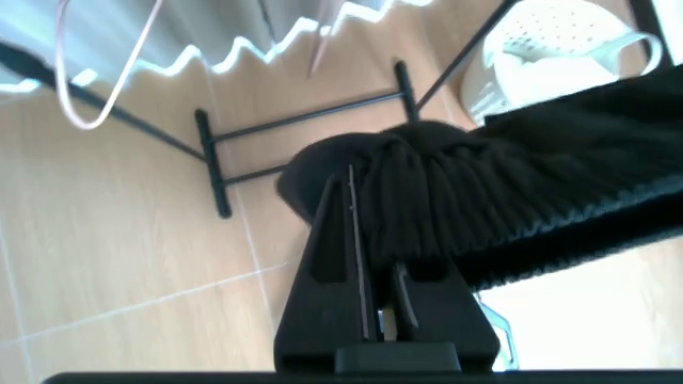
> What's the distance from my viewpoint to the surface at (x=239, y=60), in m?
1.307m.
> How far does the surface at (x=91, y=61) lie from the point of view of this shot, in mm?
1139mm.
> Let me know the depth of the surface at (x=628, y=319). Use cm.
128.4cm.
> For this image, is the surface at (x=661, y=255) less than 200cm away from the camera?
Yes.
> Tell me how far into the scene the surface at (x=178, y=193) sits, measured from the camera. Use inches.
49.3in.
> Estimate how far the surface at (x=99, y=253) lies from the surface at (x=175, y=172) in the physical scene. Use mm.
385mm.
